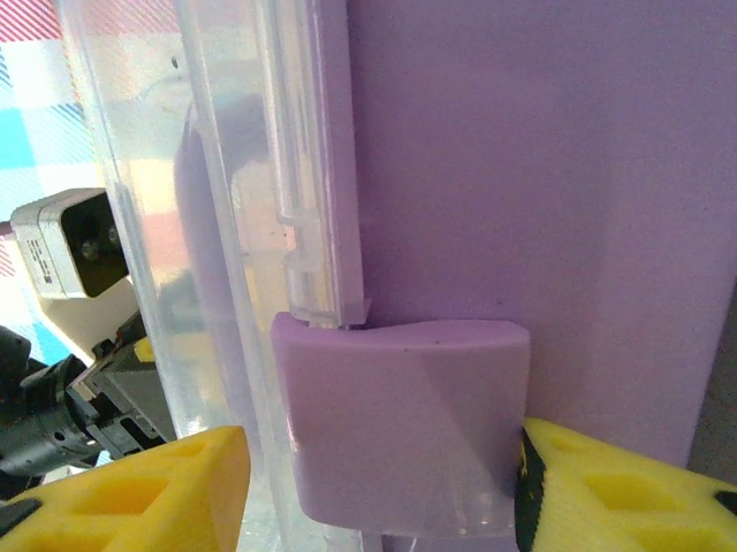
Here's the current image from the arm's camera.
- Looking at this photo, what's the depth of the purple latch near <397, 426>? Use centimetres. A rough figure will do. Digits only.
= 8
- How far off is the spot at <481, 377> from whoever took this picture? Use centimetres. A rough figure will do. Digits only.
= 8
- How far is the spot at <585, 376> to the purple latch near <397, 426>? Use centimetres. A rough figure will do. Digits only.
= 4
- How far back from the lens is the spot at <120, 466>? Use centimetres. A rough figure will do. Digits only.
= 7
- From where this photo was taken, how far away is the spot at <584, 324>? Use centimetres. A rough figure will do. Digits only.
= 8
